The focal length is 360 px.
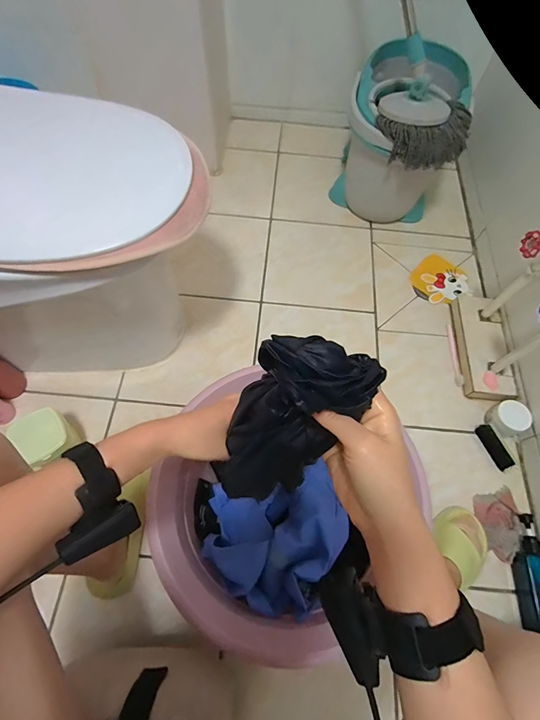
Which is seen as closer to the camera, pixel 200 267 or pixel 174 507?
pixel 174 507

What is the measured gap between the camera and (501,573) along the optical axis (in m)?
0.712

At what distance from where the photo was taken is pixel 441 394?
873 millimetres

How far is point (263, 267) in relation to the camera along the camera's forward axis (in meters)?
1.034

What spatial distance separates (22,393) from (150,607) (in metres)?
0.545

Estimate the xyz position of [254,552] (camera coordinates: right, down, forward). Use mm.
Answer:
(-25, 314, 585)

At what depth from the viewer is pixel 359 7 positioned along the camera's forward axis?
3.659ft

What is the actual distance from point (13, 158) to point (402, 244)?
3.196 ft

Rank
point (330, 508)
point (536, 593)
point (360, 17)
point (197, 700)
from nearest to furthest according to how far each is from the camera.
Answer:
point (197, 700) < point (330, 508) < point (536, 593) < point (360, 17)

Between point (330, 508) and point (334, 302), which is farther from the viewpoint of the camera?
point (334, 302)

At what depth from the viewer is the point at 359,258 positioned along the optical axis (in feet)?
3.443

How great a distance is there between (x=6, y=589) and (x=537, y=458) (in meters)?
0.920

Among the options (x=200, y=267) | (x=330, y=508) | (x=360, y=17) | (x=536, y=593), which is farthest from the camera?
(x=360, y=17)

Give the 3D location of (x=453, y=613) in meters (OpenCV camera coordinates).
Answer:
(0.115, 0.159, 0.226)

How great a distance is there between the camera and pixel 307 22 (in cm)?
114.7

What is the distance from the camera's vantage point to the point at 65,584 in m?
0.666

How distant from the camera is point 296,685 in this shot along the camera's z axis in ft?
1.991

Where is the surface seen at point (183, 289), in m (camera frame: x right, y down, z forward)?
(-0.236, -0.193, 0.975)

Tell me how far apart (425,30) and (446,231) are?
1.897 feet

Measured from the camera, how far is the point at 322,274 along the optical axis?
1.020 meters

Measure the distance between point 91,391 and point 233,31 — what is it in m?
1.191

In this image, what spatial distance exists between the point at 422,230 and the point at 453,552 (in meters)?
0.900
